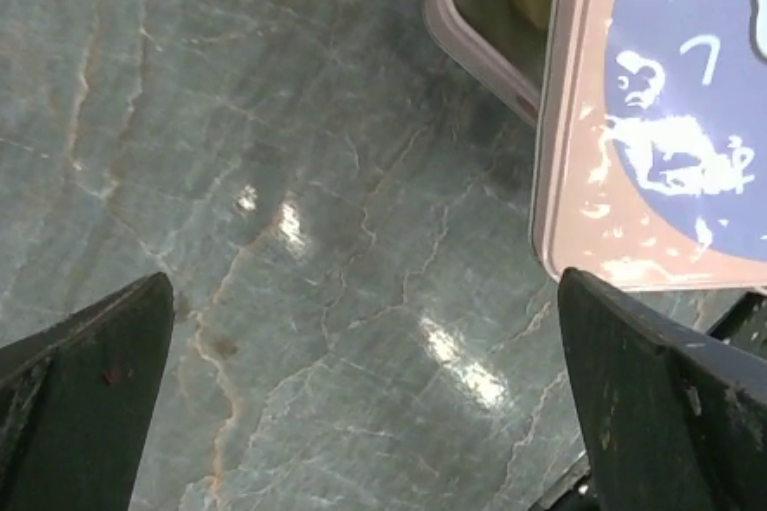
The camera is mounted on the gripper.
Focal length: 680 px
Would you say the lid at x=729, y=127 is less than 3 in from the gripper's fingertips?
no

